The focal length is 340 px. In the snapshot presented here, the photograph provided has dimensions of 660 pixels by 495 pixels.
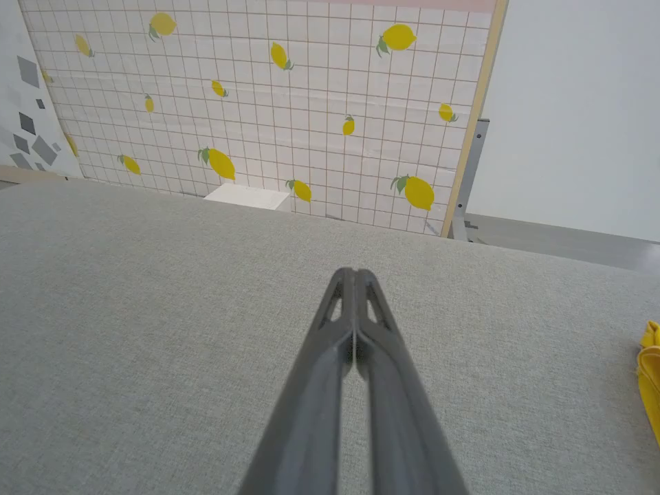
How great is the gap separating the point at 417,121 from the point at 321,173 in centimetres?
29.1

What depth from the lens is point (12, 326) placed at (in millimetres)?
283

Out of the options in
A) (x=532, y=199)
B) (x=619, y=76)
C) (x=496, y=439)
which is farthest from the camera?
(x=532, y=199)

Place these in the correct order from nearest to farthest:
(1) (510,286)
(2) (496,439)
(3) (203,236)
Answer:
(2) (496,439) < (1) (510,286) < (3) (203,236)

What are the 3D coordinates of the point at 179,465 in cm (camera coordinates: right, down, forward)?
(-8.8, 12.8, 20.0)

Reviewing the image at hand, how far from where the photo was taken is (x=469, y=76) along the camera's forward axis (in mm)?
725

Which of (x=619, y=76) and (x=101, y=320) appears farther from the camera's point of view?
(x=619, y=76)

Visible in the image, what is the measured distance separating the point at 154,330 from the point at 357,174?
0.727m

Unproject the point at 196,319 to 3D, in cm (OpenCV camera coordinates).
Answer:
(-11.1, 6.1, 29.0)

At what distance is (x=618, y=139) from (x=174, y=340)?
109.5 cm

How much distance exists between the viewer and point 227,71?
2.842 feet

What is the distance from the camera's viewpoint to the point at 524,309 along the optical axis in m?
0.315

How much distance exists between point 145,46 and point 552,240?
4.228ft

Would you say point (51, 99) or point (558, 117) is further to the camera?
point (51, 99)

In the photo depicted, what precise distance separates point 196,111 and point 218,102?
7.7 cm

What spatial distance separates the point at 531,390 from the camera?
0.240m

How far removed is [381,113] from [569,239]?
0.709 m

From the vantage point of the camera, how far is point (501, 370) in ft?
0.835

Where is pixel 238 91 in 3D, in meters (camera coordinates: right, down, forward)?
(-0.235, -0.406, 0.887)

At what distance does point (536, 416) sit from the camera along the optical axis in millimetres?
224

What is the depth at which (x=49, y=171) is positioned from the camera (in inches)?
49.65

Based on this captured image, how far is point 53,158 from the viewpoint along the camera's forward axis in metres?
1.211

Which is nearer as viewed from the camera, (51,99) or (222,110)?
(222,110)
